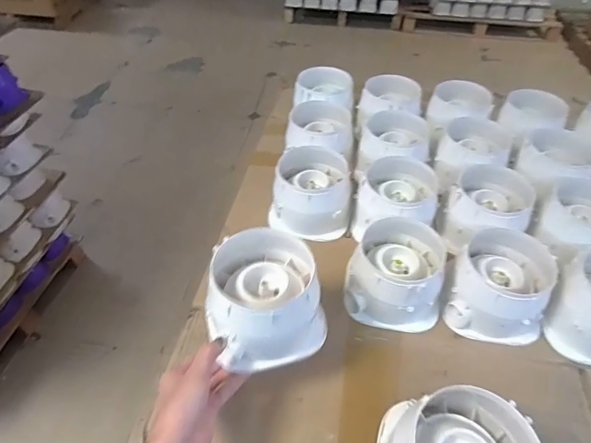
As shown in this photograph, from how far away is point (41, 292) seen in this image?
1.59 metres

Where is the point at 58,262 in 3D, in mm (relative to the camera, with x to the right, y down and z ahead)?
(-916, 159, 1655)

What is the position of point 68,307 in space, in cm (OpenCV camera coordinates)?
(-89.1, 33.7, 167.4)

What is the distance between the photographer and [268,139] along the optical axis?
875 millimetres

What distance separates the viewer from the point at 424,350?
0.57m

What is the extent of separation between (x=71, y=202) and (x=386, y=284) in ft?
4.67

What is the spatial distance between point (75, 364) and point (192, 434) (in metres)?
1.42

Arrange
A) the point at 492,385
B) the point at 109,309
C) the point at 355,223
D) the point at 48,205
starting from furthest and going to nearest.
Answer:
the point at 109,309 → the point at 48,205 → the point at 355,223 → the point at 492,385

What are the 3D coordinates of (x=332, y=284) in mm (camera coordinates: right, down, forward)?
(69, 117, 769)

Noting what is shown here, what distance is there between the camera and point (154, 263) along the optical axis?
7.262ft

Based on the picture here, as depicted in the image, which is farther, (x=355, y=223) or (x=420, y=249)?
(x=355, y=223)

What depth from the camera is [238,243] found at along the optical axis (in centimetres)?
49.1

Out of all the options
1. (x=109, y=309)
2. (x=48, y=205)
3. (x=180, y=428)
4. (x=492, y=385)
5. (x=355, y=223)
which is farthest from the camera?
(x=109, y=309)

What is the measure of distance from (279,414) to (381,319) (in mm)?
184

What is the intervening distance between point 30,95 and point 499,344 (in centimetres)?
130.3

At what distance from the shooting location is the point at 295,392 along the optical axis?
0.53 meters

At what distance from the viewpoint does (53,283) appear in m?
1.64

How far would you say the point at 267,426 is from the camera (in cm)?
49.9

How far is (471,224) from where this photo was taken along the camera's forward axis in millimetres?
626

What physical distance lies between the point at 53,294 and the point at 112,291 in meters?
0.21

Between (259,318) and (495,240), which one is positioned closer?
(259,318)

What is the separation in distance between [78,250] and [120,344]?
436mm

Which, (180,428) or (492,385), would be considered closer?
(180,428)
